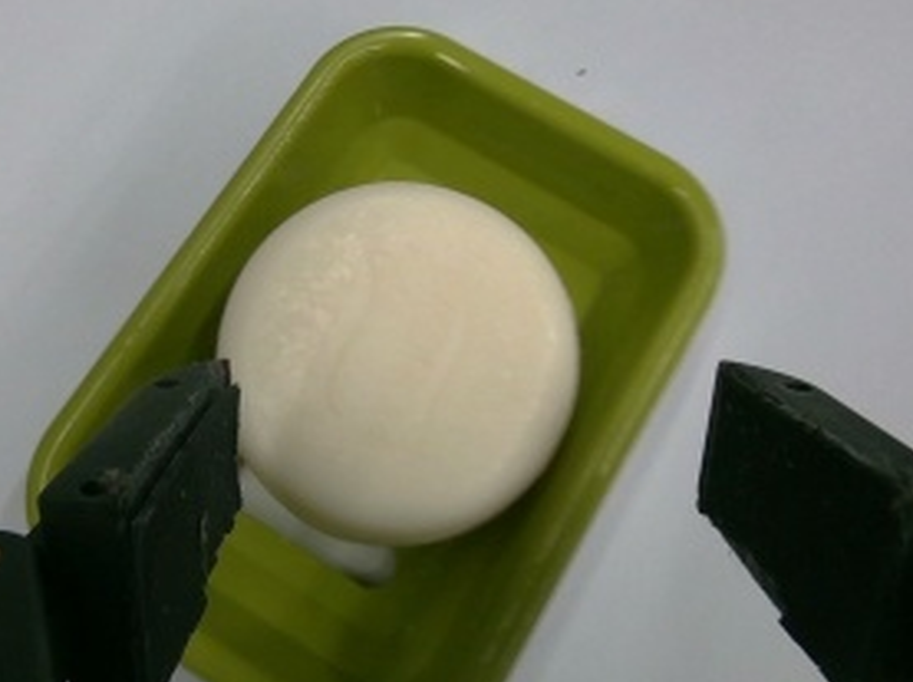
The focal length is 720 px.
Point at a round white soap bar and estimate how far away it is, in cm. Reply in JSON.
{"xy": [400, 337], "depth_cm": 12.5}
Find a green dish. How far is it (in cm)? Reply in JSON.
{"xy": [367, 667], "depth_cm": 14.2}
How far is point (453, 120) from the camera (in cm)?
16.4
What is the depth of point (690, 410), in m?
0.172
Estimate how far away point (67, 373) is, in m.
0.173
